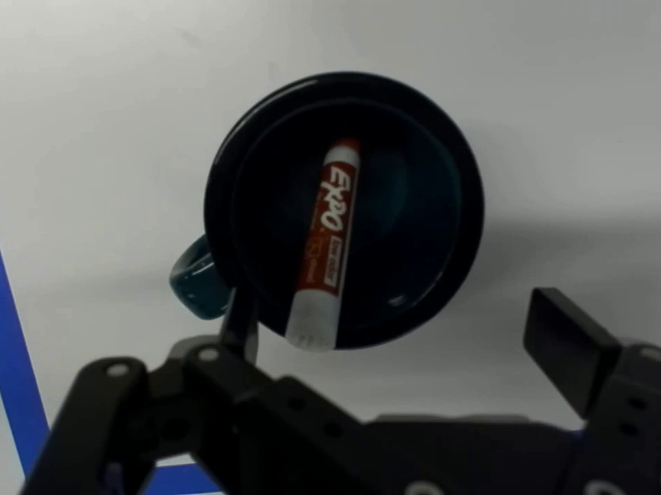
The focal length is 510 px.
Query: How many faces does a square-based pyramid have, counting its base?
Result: Five faces.
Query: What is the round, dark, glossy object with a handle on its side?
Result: It is a mug.
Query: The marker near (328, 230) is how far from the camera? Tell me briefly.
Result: 7.7 inches.
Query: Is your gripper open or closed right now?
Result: It is open.
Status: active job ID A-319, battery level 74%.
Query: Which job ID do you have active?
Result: The active job ID is A-319.
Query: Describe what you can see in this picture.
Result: A red and white Expo marker rests in a dark blue-green mug on a white surface, with blue strips at the lower left and black gripper fingers in the foreground.
